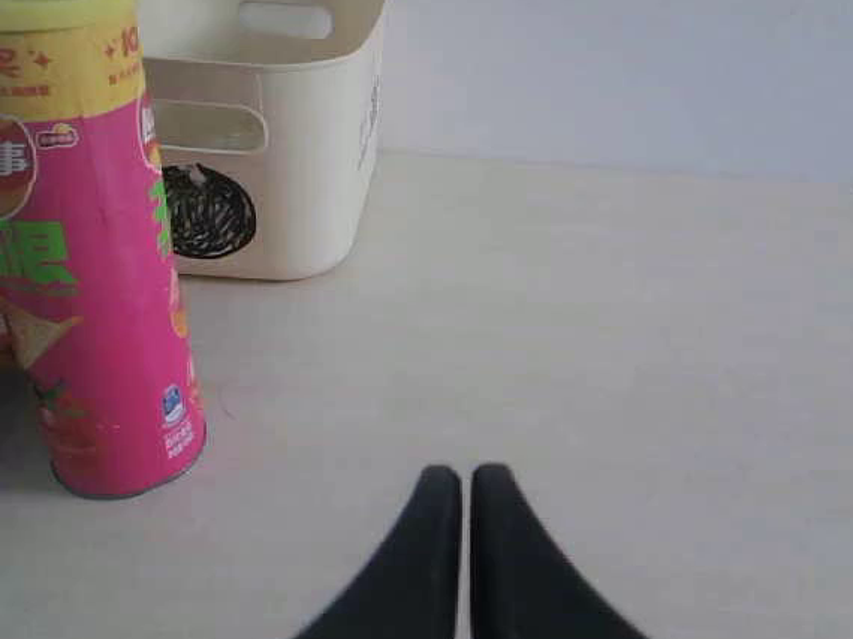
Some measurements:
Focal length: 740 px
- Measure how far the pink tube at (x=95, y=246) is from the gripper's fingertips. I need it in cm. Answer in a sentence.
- The gap between the jaw tips and the pink tube at (x=95, y=246) is about 19.9 centimeters.
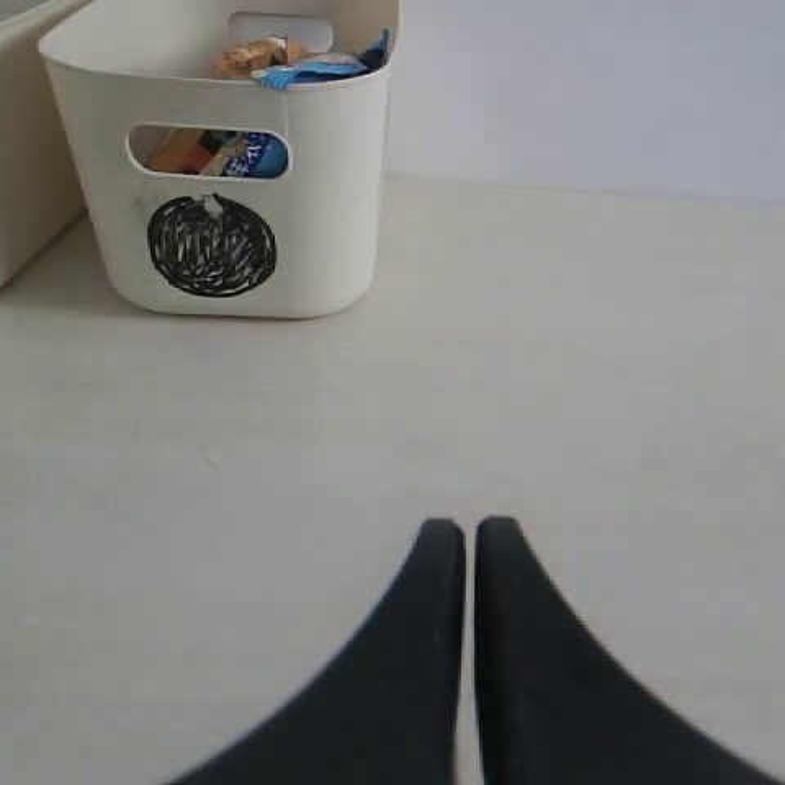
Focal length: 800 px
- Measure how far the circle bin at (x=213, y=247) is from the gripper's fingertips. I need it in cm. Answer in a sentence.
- The gap between the jaw tips and the circle bin at (x=213, y=247) is about 36.1 centimeters.
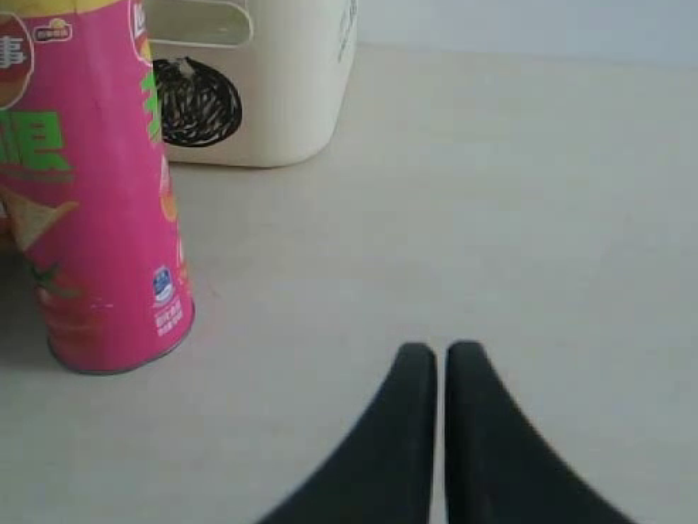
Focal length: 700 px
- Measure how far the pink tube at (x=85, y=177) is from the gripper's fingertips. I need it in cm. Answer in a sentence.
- The gap between the jaw tips and the pink tube at (x=85, y=177) is about 20.5 centimeters.
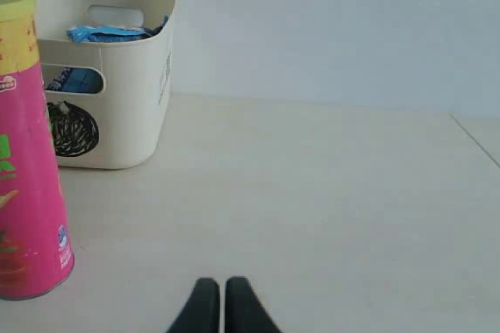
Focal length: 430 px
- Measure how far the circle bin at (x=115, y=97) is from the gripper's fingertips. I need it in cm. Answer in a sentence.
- The gap between the jaw tips and the circle bin at (x=115, y=97) is about 33.7 centimeters.
